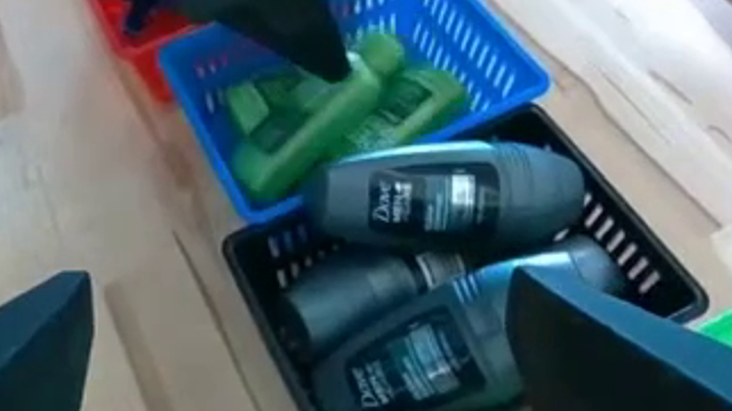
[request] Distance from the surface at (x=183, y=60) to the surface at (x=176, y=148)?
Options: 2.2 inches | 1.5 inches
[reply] 2.2 inches
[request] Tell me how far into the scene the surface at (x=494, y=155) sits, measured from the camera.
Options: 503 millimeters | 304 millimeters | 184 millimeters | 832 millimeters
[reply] 304 millimeters
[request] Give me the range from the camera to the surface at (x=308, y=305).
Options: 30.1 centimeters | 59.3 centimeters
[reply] 30.1 centimeters
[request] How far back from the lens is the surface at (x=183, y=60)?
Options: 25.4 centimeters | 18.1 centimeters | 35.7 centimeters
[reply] 35.7 centimeters
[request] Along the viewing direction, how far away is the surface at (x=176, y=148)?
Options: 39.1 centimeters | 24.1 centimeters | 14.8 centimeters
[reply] 39.1 centimeters
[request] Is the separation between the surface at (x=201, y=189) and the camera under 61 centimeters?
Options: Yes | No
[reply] Yes
